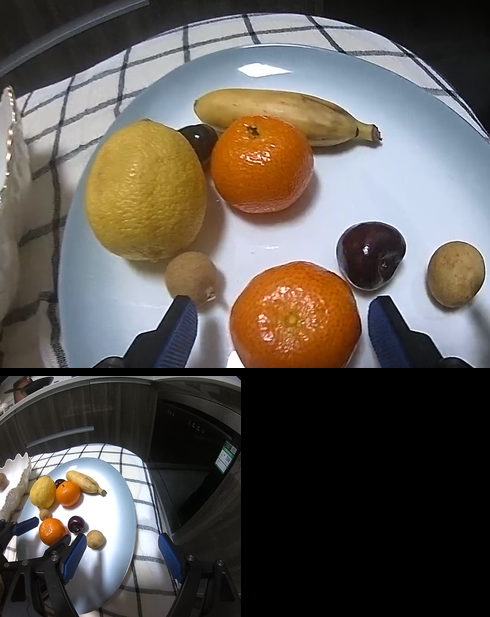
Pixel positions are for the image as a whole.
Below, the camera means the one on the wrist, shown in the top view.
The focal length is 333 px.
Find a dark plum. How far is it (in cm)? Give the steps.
Position in the image: (371, 255)
Edges: (346, 229), (393, 276)
Apparent size = sqrt((393 - 346)**2 + (276 - 229)**2) = 66 px
Actual size ~ 2.7 cm
Distance = focal length * actual size / apparent size = 333 * 2.7 / 66 = 13.6 cm
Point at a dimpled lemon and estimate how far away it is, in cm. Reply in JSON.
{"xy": [146, 190], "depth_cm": 11.7}
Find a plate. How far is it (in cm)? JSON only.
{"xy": [448, 185], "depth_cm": 16.1}
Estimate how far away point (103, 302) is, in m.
0.133
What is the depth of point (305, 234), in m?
0.157
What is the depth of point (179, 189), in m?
0.125
